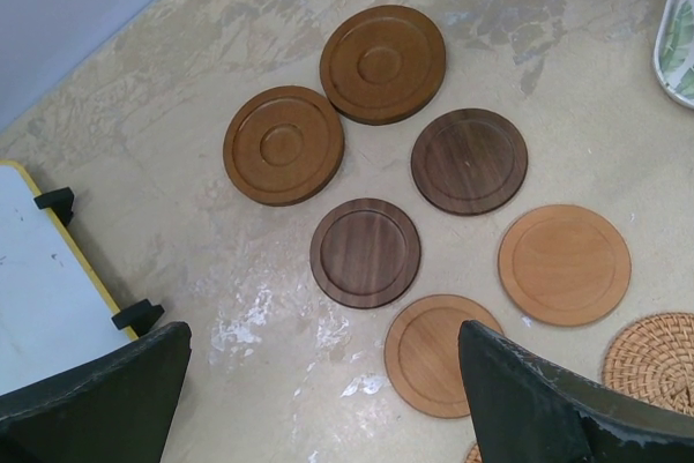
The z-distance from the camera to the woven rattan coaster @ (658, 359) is 12in.
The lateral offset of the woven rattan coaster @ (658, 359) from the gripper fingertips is 9in right.
